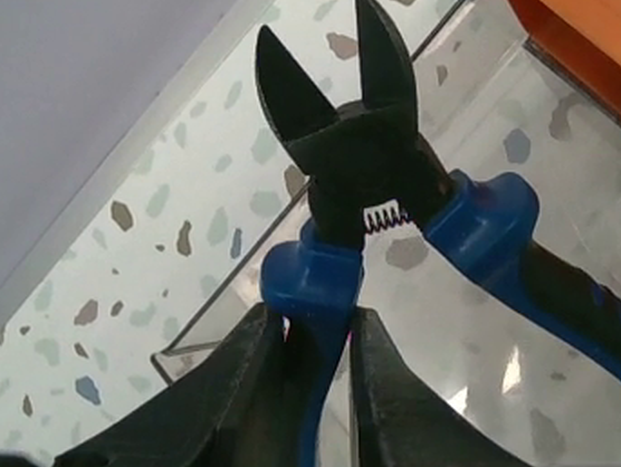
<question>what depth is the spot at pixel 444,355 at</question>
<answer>Roughly 32.5 cm from the viewpoint.</answer>
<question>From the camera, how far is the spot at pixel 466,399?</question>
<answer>It's roughly 32.0 cm from the lens.</answer>
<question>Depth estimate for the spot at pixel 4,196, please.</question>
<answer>It's 41.3 cm away.</answer>
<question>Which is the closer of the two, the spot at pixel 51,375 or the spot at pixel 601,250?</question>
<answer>Pretty sure it's the spot at pixel 601,250.</answer>
